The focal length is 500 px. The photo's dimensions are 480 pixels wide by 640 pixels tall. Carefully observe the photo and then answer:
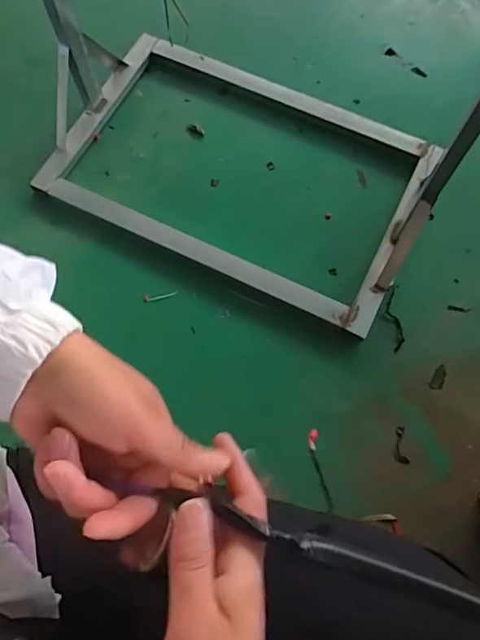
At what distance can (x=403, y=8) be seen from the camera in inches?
48.65

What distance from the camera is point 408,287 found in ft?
3.347

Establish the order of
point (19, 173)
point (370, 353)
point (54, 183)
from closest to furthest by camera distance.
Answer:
point (370, 353) → point (54, 183) → point (19, 173)

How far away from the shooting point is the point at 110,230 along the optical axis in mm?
1045

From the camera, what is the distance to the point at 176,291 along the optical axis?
1010 mm

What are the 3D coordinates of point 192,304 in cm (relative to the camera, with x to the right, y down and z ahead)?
(-9.6, -3.0, 100.5)

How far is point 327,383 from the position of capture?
949 millimetres

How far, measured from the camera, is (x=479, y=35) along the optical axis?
1.157 meters

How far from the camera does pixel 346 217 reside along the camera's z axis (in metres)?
1.076

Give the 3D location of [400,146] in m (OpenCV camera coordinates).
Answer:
(0.354, -0.383, 1.096)

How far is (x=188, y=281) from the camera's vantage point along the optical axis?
100.8 centimetres

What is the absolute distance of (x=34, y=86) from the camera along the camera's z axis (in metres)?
1.216

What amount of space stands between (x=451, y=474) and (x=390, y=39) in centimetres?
100.2

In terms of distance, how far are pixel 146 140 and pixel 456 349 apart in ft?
2.631

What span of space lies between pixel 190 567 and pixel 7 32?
4.593 ft

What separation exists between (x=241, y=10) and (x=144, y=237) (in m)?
0.673

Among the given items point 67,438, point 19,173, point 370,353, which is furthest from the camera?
point 19,173

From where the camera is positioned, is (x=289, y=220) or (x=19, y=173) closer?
(x=289, y=220)

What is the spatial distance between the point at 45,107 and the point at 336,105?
69.6cm

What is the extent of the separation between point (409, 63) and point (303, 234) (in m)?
0.513

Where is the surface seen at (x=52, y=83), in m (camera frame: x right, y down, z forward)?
(-0.458, -0.577, 1.213)

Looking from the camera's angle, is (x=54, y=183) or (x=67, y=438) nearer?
(x=67, y=438)

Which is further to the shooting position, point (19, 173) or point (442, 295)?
point (19, 173)
